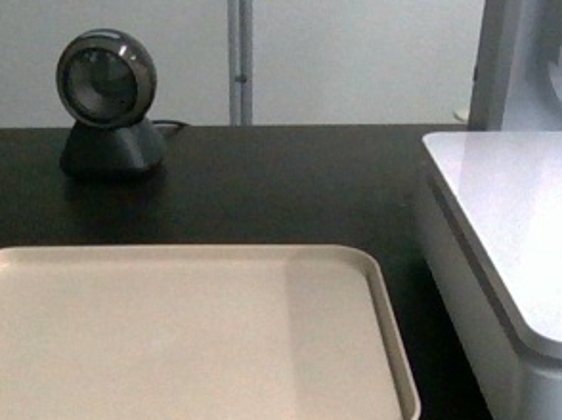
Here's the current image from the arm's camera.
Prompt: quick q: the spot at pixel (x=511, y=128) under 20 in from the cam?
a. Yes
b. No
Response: b

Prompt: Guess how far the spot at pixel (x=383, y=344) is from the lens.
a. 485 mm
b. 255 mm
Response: a

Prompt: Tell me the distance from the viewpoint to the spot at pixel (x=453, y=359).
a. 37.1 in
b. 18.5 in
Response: b

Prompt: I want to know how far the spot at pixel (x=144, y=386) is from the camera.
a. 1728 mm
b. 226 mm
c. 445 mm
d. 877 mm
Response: c

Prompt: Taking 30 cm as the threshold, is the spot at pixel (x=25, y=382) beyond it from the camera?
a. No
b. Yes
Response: b

